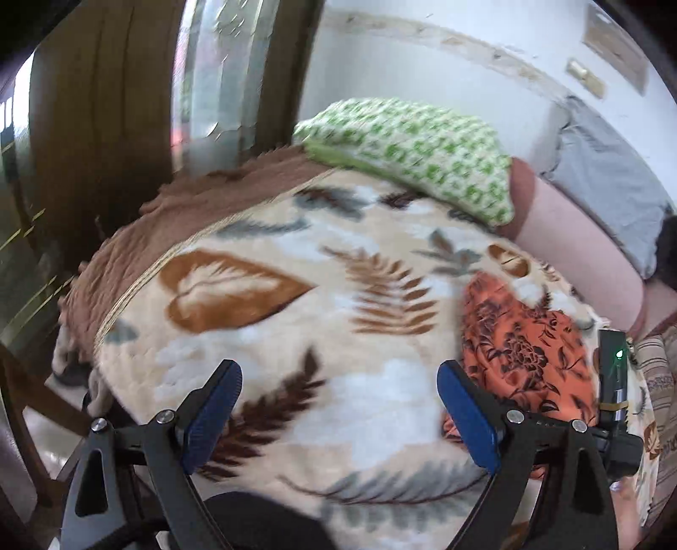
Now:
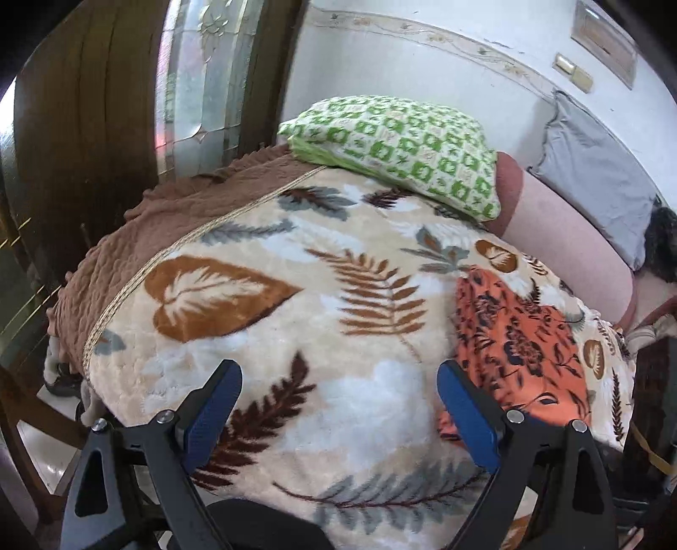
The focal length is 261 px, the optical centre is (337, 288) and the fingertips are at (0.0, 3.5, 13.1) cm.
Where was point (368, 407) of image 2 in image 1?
[375, 405]
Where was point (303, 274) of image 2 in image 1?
[317, 272]
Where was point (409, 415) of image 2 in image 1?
[416, 414]
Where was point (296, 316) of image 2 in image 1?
[308, 313]
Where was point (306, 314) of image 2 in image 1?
[318, 311]
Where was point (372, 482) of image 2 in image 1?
[377, 479]
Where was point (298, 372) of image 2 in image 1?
[308, 368]
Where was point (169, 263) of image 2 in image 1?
[185, 256]
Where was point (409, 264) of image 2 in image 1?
[421, 265]
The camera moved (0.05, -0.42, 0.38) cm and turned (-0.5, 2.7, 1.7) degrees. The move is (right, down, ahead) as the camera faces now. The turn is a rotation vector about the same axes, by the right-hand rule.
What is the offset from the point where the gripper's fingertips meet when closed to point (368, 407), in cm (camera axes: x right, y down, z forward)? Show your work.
Same point in image 1: (375, 405)
Lens distortion: small
With the camera's turn undone = (375, 405) rotated by (0.5, -2.7, -1.7) degrees = (366, 401)
Disparity in y = 401 - 407 = -6 px, too small to triangulate
Depth ≈ 20.0 cm
Right of the camera ≈ 2.6 cm
Down from the camera ≈ 9.9 cm
From the fingertips = (right, down, depth) - fingertips = (2.6, 9.9, 20.0) - (0.0, 3.5, 13.1) = (2.6, 6.4, 6.9) cm
Would the fingertips close on that exact spot? no
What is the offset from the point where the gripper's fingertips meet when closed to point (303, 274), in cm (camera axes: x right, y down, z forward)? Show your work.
Same point in image 1: (317, 272)
Lens distortion: small
With the camera's turn undone = (317, 272) rotated by (0.5, -2.7, -1.7) degrees = (304, 270)
Disparity in y = 270 - 274 = -4 px, too small to triangulate
Depth ≈ 29.6 cm
Right of the camera = (x - centre x) * depth / focal length = (303 - 337) * 29.6 / 261 = -3.9 cm
Down from the camera = (y - centre y) * depth / focal length = (274 - 288) * 29.6 / 261 = -1.6 cm
From the fingertips = (right, down, depth) - fingertips = (-3.9, -1.6, 29.6) - (0.0, 3.5, 13.1) = (-3.9, -5.1, 16.5) cm
Would the fingertips close on that exact spot? no
